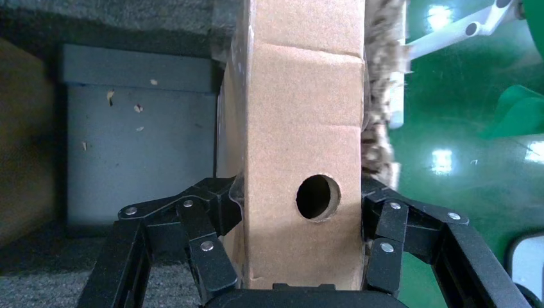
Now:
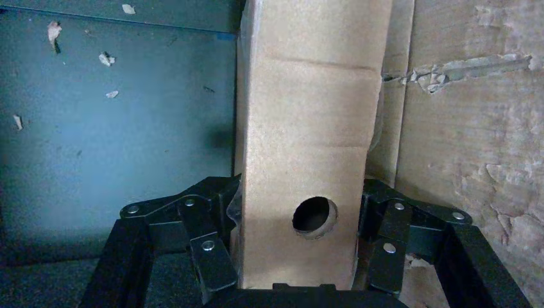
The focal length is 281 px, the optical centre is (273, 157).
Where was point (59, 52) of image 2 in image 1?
[111, 105]
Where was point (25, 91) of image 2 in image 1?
[90, 128]
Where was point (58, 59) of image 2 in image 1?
[111, 109]
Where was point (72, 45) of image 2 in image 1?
[119, 101]
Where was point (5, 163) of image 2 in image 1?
[73, 171]
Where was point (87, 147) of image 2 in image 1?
[122, 161]
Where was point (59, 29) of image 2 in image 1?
[113, 92]
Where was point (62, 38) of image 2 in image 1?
[114, 97]
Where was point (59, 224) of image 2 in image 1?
[100, 212]
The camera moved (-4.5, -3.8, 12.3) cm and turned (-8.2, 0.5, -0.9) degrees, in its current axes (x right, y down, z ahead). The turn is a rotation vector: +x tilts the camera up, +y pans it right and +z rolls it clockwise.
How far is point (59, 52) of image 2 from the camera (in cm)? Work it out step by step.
Same point in image 1: (111, 105)
Lens distortion: small
Without the rotation = (111, 105) rotated by (8.2, -0.5, 0.9) degrees = (103, 59)
Parallax in x = 103 - 59 = 44 px
Pixels from centre = 103 - 273 = -170 px
Depth = (focal length * move right - pixels from centre * move ahead) / parallax = (281 * (-4.5) - (-170) * 12.3) / 44 = (-1264.5 - (-2091)) / 44 = 826.5 / 44 = 18.8 cm
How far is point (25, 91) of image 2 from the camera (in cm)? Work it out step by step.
Same point in image 1: (90, 128)
Lens distortion: small
Without the rotation = (90, 128) rotated by (8.2, -0.5, 0.9) degrees = (82, 83)
Parallax in x = 82 - 25 = 57 px
Pixels from centre = 82 - 273 = -191 px
Depth = (focal length * move right - pixels from centre * move ahead) / parallax = (281 * (-4.5) - (-191) * 12.3) / 57 = (-1264.5 - (-2349.3)) / 57 = 1084.8 / 57 = 19.0 cm
